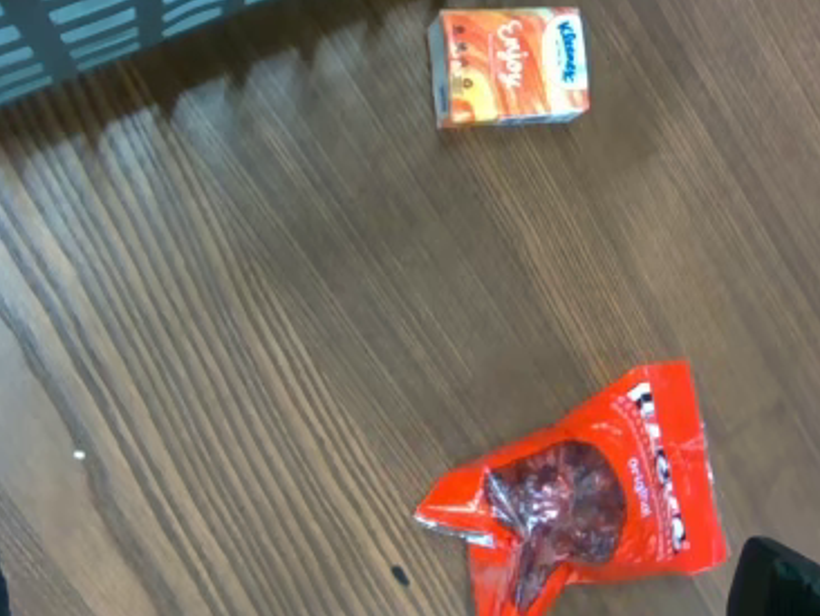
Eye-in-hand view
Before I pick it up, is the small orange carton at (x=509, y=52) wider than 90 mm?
Nope.
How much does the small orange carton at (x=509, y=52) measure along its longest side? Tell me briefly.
Maybe 77 mm.
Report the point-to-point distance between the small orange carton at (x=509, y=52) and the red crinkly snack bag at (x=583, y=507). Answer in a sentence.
That's roughly 220 mm.
